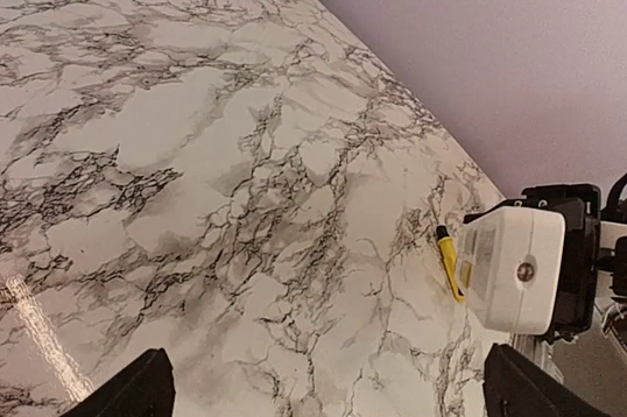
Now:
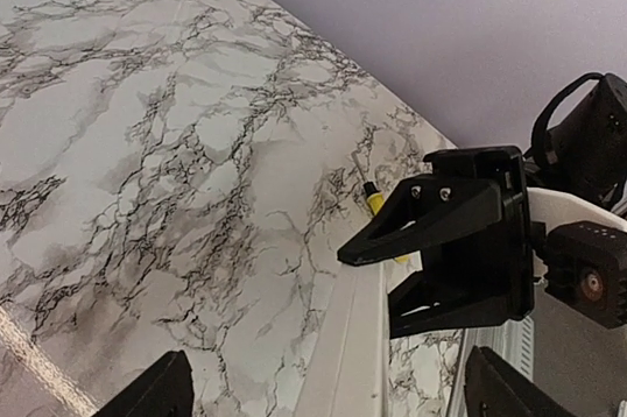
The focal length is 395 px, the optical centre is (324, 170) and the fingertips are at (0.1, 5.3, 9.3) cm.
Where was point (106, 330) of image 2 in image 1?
[212, 320]
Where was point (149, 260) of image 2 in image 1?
[256, 262]
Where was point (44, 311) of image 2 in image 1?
[154, 293]
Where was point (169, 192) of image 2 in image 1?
[275, 204]
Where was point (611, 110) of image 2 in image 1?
out of view
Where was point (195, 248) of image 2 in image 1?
[295, 259]
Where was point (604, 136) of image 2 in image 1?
out of view
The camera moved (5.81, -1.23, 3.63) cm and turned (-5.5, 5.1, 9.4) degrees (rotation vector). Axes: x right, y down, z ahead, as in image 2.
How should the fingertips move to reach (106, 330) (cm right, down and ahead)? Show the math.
Match in image 1: (212, 320)
Lens distortion: too large to triangulate
Depth by eye ≈ 21.4 cm
Right of the camera ≈ -14.0 cm
Down from the camera ≈ 10.3 cm
Offset = (right, down, depth) - fingertips = (-14.0, 10.3, 21.4) - (0.1, 5.3, 9.3) = (-14.1, 5.0, 12.1) cm
Between the fingers? no
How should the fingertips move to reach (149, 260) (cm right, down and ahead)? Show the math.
Match in image 1: (256, 262)
Lens distortion: too large to triangulate
Depth by eye ≈ 26.5 cm
Right of the camera ≈ -12.8 cm
Down from the camera ≈ 6.6 cm
Offset = (right, down, depth) - fingertips = (-12.8, 6.6, 26.5) - (0.1, 5.3, 9.3) = (-12.9, 1.3, 17.2) cm
Between the fingers? no
